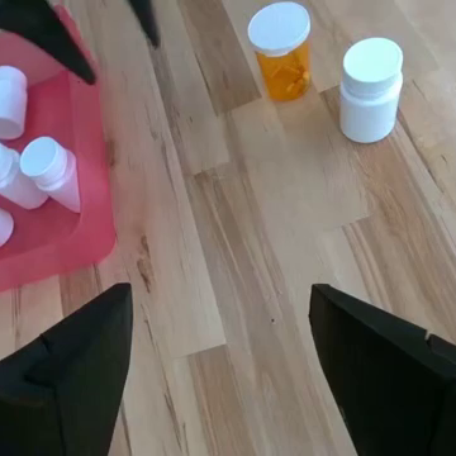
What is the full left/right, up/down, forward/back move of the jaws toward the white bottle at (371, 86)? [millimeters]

right by 105, up by 48, forward by 179

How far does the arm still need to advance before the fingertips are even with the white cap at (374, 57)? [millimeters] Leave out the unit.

187

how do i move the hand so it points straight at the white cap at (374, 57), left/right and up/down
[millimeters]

right by 107, up by 66

